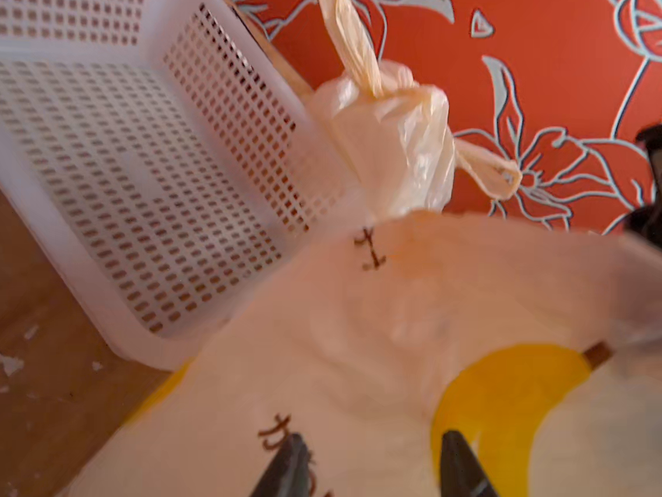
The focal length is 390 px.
> Is a right pan the correct fix for the white basket at (150, 146) being off-centre?
no
> Suppose a half-photo thumbnail must exclude the part of the white basket at (150, 146). Which half, right or left, should it show?
right
